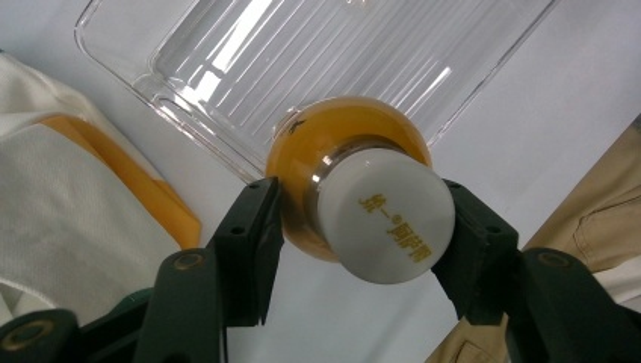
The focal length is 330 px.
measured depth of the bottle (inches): 2.4
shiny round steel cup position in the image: not visible
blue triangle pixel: not visible
